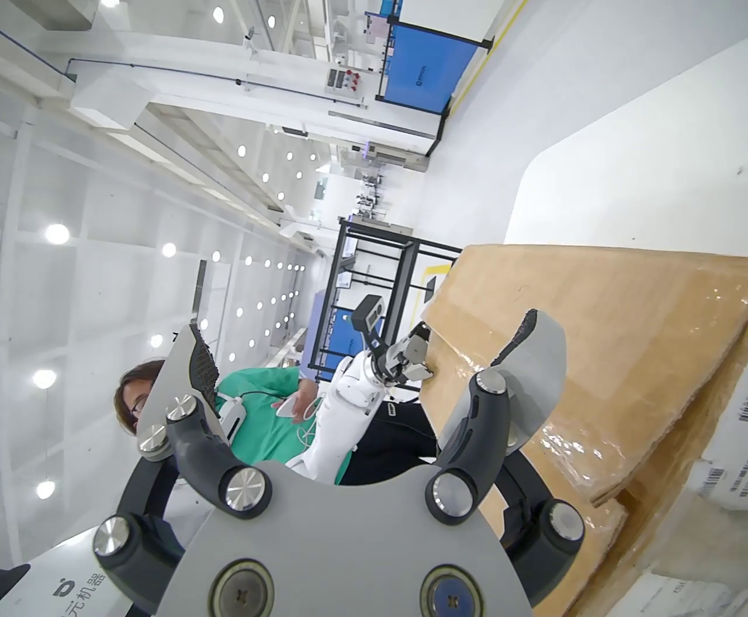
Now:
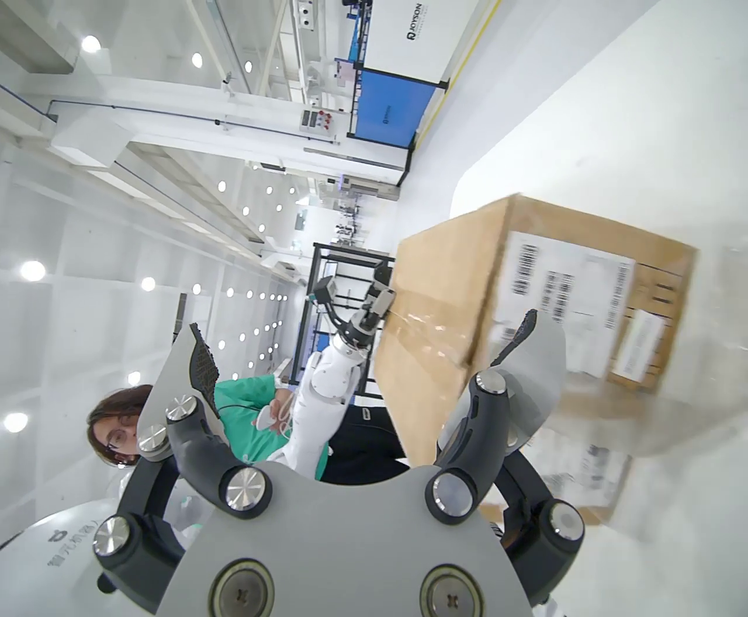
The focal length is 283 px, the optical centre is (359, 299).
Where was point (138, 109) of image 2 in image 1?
[158, 67]
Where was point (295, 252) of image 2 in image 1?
[314, 222]
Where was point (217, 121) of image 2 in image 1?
[238, 81]
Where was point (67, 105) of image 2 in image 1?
[86, 64]
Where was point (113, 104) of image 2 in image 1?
[132, 63]
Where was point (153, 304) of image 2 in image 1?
[174, 270]
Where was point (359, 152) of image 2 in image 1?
[387, 117]
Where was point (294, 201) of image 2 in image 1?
[315, 169]
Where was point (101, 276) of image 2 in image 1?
[124, 241]
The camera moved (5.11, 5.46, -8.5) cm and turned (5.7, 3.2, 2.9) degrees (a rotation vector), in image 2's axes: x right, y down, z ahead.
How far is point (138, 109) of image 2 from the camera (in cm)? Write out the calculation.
Same point in image 1: (158, 67)
Lens distortion: too large to triangulate
Depth by eye: about 328.5 cm
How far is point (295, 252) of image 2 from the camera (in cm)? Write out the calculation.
Same point in image 1: (314, 222)
Lens distortion: small
Without the rotation = (314, 222) rotated by (-5.7, -3.2, -2.9) degrees = (296, 254)
Parallax in y = 254 - 252 = 2 px, too small to triangulate
Depth by eye: about 596.9 cm
